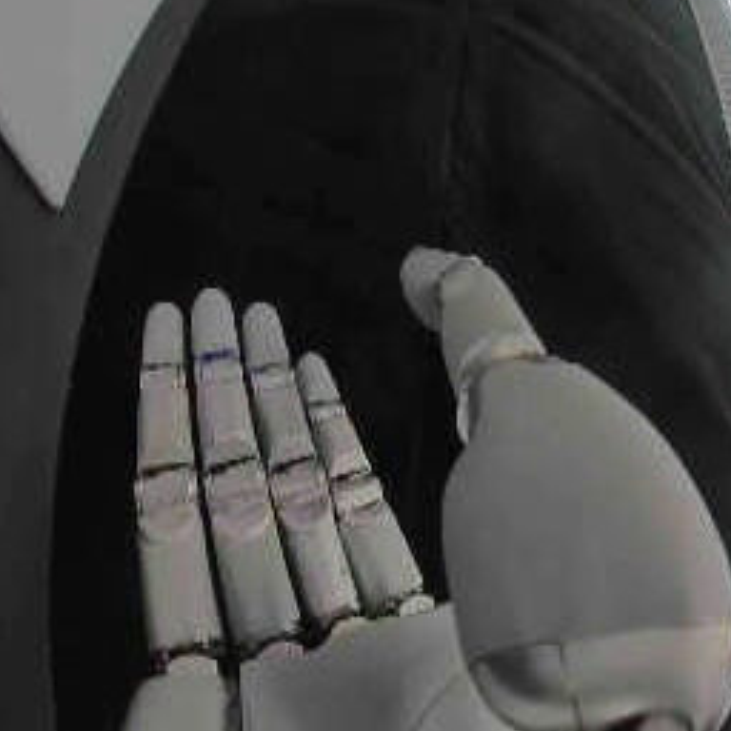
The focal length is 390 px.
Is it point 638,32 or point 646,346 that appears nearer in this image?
point 646,346

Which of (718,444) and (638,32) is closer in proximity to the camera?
(718,444)

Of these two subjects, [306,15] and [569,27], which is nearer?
[306,15]

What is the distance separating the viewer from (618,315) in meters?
0.775

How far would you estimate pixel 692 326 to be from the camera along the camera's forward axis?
33.29 inches

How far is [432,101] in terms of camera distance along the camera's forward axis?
0.744 m

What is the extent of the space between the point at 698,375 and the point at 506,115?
2.621 ft

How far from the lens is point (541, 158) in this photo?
79.0 centimetres

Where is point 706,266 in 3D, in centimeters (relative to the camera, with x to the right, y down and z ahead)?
(110.0, -28.1, 91.3)

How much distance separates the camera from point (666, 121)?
985 mm

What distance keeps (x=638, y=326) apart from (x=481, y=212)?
0.474m

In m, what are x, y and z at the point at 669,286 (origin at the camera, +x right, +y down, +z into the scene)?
(0.842, -0.190, 0.843)

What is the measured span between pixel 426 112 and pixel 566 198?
36.7cm

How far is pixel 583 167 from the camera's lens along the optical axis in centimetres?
82.3

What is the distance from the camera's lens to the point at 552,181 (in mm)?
787

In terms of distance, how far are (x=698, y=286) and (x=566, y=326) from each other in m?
0.625

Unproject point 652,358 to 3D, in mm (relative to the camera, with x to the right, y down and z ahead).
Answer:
(716, -21, 784)

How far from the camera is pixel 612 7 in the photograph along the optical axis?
1026 mm

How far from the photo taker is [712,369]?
33.31 inches

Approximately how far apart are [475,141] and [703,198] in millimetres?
998

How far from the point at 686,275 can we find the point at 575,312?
1.746ft
